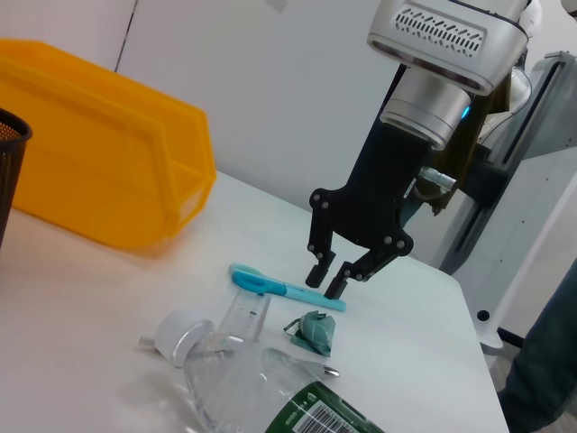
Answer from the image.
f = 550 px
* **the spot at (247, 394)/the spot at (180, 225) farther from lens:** The spot at (180, 225).
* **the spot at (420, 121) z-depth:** 379 millimetres.
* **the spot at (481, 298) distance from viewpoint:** 2050 millimetres.
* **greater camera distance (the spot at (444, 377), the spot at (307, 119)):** The spot at (307, 119).
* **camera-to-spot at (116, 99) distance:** 552 millimetres.
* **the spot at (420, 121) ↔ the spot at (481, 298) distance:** 1827 millimetres.
